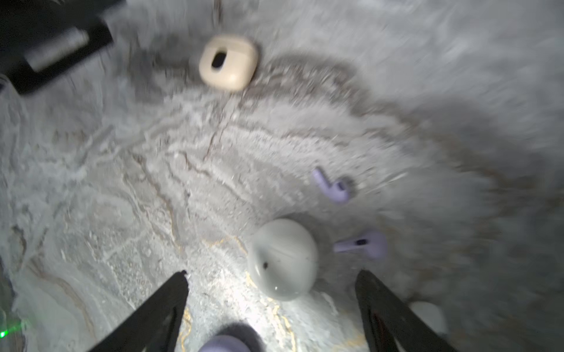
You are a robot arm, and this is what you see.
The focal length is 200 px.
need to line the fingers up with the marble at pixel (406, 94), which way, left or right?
Relative to the gripper, the marble at pixel (406, 94) is on the right.
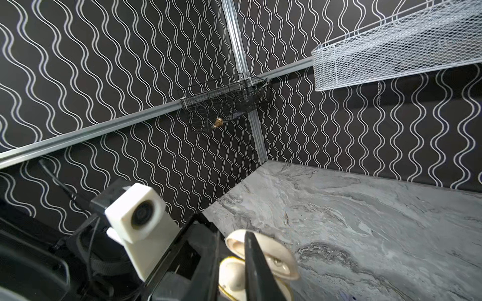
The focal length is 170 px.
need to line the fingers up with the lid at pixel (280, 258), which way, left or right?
Relative to the gripper, the lid at pixel (280, 258) is on the right.
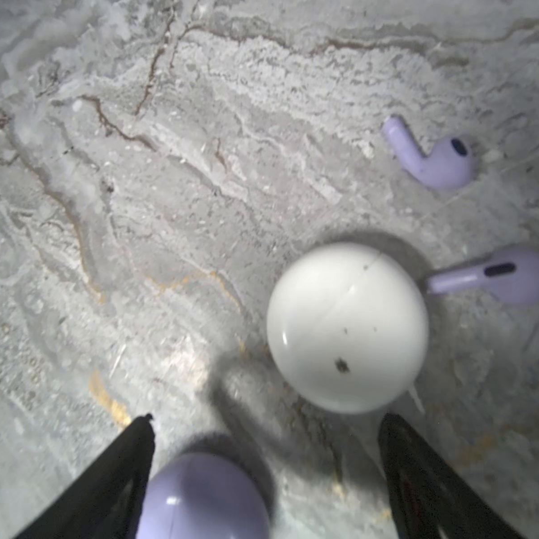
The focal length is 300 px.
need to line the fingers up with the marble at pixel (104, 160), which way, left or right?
Relative to the gripper, the marble at pixel (104, 160) is on the left.
